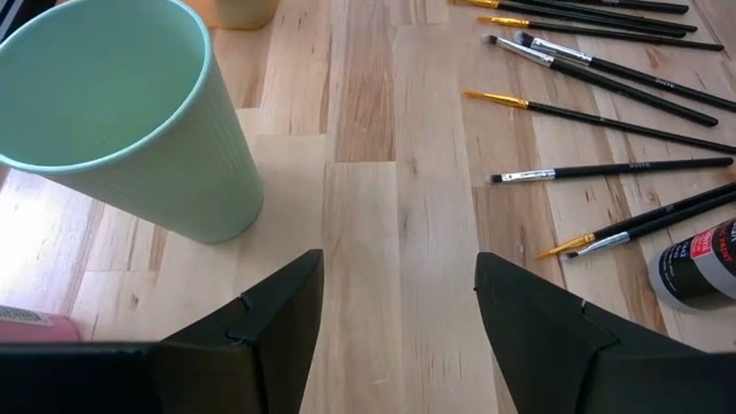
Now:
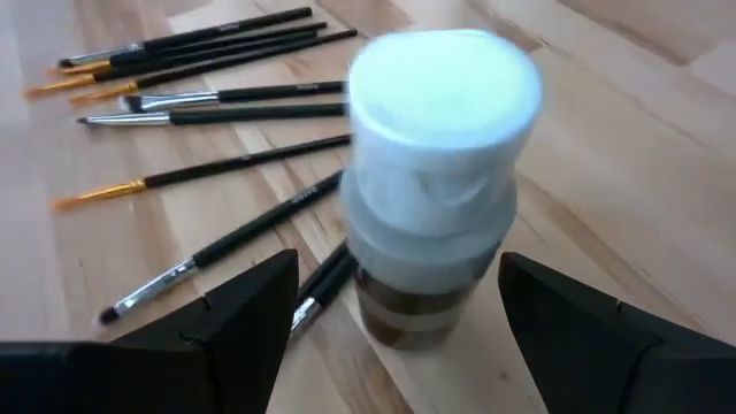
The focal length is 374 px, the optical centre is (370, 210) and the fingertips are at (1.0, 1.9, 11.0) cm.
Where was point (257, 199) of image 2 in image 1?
[598, 151]
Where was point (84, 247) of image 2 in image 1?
[480, 129]
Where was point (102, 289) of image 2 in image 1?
[490, 161]
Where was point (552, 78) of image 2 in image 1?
out of view
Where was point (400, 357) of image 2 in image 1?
[676, 307]
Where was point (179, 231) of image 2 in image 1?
[541, 148]
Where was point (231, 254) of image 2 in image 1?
[572, 179]
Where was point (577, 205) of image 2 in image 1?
out of view
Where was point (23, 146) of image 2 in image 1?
[444, 40]
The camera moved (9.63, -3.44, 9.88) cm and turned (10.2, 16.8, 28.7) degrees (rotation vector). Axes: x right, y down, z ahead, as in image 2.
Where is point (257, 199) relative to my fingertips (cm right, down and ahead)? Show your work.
In image 1: (598, 151)
Lens distortion: small
With the camera's turn undone = (598, 151) rotated by (-10.2, -16.8, -28.7) degrees = (435, 155)
Shift in x = 435 − 257 = 178 px
Pixels from centre = 435 − 370 = 65 px
Depth = (focal length × move right − pixels from centre × move ahead) ÷ shift = (374 × 9.63 − 65 × 9.88) ÷ 178 = (3601.62 − 642.2) ÷ 178 = 2959.42 ÷ 178 = 16.6 cm
Right of the camera = (x − centre x) × depth ÷ focal length = (257 − 370) × 16.6 ÷ 374 = -5.0 cm
Down from the camera = (y − centre y) × depth ÷ focal length = (199 − 210) × 16.6 ÷ 374 = -0.5 cm
From the fingertips = (right, down, depth) − fingertips = (-5.0, -0.5, 16.6) − (1.0, 1.9, 11.0) = (-6.0, -2.4, 5.6) cm
Between the fingers? no
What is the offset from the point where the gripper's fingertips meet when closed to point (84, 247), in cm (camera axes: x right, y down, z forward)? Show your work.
In image 1: (480, 129)
Lens distortion: small
With the camera's turn undone = (480, 129) rotated by (-10.2, -16.8, -28.7) degrees = (337, 182)
Shift in x = 337 − 84 = 253 px
Pixels from centre = 337 − 370 = -33 px
Depth = (focal length × move right − pixels from centre × move ahead) ÷ shift = (374 × 9.63 − (-33) × 9.88) ÷ 253 = (3601.62 − (-326.04)) ÷ 253 = 3927.66 ÷ 253 = 15.5 cm
Right of the camera ≈ -12.0 cm
Down from the camera ≈ 1.6 cm
From the fingertips = (right, down, depth) − fingertips = (-12.0, 1.6, 15.5) − (1.0, 1.9, 11.0) = (-13.0, -0.3, 4.5) cm
Between the fingers? no
